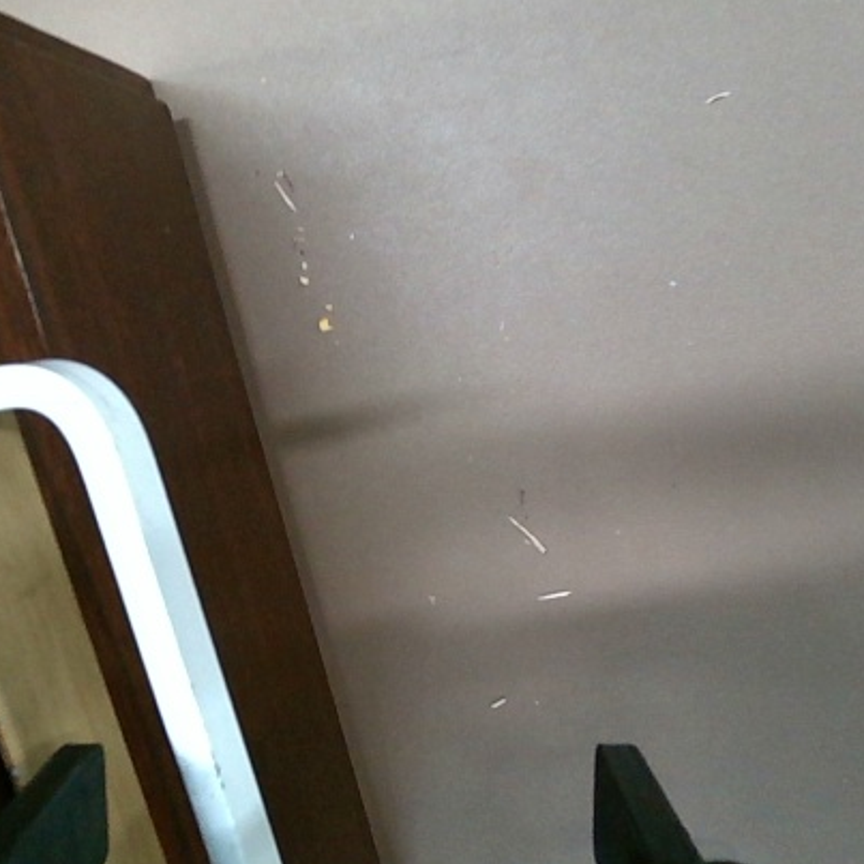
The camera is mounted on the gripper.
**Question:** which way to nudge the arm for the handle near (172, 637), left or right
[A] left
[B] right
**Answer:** [A]

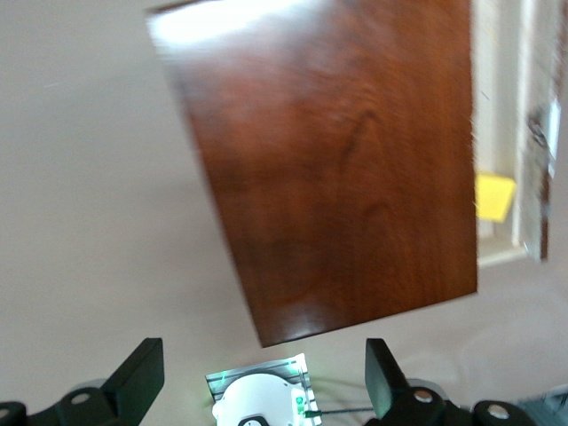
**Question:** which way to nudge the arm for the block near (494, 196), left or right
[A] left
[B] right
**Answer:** [B]

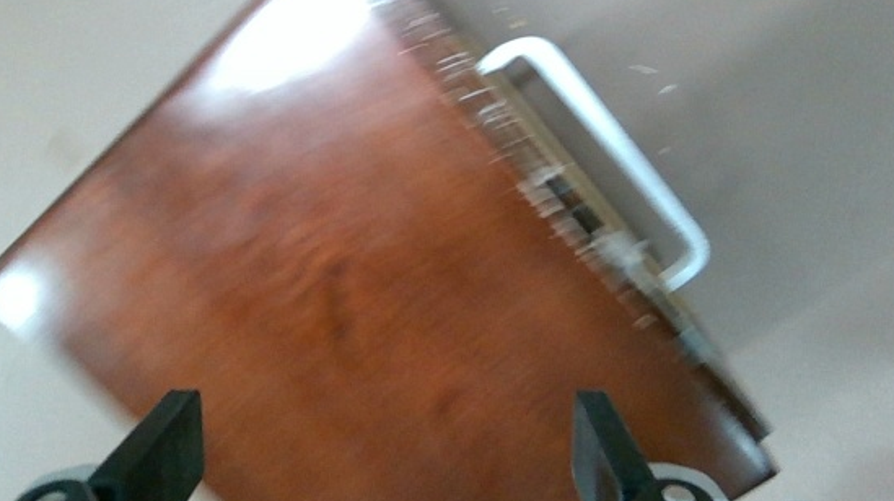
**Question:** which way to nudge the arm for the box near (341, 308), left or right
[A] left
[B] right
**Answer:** [A]

